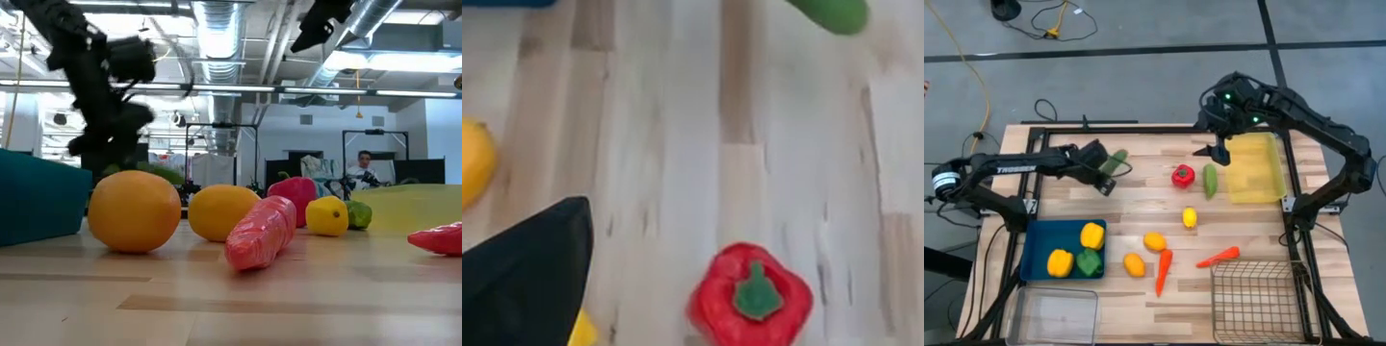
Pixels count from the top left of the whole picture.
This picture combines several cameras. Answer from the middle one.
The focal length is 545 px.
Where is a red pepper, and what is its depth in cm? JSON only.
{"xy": [754, 303], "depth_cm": 32.7}
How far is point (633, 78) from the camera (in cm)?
46.9
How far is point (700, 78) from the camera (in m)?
0.47
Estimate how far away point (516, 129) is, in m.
0.45
